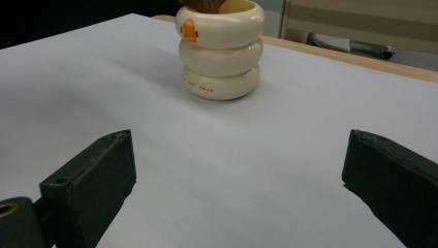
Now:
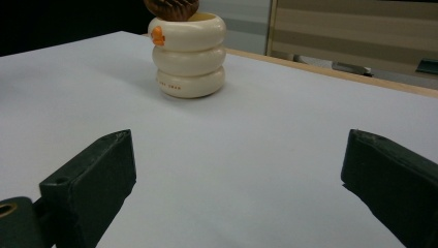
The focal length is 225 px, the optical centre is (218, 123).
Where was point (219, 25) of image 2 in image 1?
[259, 15]
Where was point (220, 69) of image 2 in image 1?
[255, 67]
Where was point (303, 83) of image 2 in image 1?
[345, 79]
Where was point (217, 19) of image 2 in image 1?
[256, 8]
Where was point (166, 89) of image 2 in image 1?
[195, 90]
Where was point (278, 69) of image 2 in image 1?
[313, 61]
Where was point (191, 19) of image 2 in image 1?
[224, 6]
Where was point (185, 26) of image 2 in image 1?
[220, 19]
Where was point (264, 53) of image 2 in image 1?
[279, 33]
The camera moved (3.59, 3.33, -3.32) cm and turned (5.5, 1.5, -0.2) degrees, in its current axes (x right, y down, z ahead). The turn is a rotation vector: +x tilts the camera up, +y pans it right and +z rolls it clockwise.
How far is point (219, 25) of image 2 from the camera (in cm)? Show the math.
Same point in image 1: (259, 15)
Lens distortion: small
With the camera's turn undone = (259, 15) rotated by (-5.5, -1.5, 0.2) degrees = (252, 41)
Parallax in x = 252 − 219 = 33 px
Pixels from centre = 252 − 218 = 34 px
Depth = (focal length × move right − pixels from centre × move ahead) ÷ parallax = (225 × 3.59 − 34 × (-3.32)) ÷ 33 = (807.75 − (-112.88)) ÷ 33 = 920.63 ÷ 33 = 27.9 cm
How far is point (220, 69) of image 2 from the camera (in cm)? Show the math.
Same point in image 1: (255, 67)
Lens distortion: small
With the camera's turn undone = (255, 67) rotated by (-5.5, -1.5, 0.2) degrees = (248, 90)
Parallax in x = 248 − 220 = 28 px
Pixels from centre = 248 − 218 = 30 px
Depth = (focal length × move right − pixels from centre × move ahead) ÷ parallax = (225 × 3.59 − 30 × (-3.32)) ÷ 28 = (807.75 − (-99.6)) ÷ 28 = 907.35 ÷ 28 = 32.4 cm
